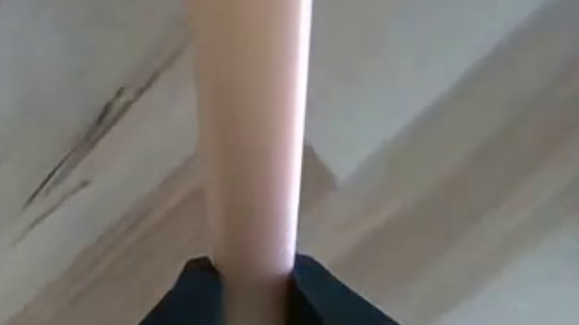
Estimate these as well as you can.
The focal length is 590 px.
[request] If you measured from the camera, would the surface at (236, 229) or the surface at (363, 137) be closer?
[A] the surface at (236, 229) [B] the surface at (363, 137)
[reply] [A] the surface at (236, 229)
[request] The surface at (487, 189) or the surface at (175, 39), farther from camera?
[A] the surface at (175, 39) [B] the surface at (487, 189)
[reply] [B] the surface at (487, 189)
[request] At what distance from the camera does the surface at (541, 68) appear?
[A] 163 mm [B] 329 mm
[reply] [A] 163 mm
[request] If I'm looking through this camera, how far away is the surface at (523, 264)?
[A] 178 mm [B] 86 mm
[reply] [A] 178 mm
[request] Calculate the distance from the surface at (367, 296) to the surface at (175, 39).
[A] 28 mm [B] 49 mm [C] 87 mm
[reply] [C] 87 mm
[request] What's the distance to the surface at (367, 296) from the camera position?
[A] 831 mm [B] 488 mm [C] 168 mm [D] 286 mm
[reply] [C] 168 mm
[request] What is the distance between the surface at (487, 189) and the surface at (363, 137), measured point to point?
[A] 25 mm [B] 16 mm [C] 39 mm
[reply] [C] 39 mm
